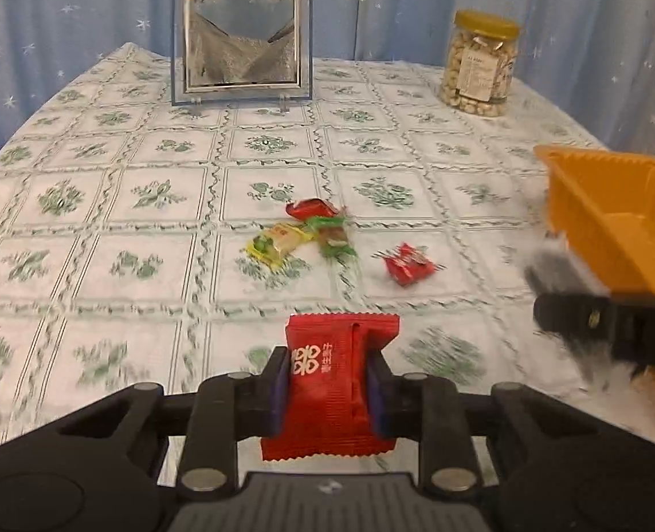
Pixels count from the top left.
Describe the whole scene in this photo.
A black gripper holds a red packet over a table covered with a white cloth patterned with green plants. Small colorful wrapped pieces lie in the middle, with an orange container at the right and a yellow-lidded jar and a silvery framed object farther back. A blue curtain hangs behind the table.
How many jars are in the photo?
One jar
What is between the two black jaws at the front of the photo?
A red wrapped packet
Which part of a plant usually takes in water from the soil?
The roots
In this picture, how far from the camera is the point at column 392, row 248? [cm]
Around 32.6 centimetres.
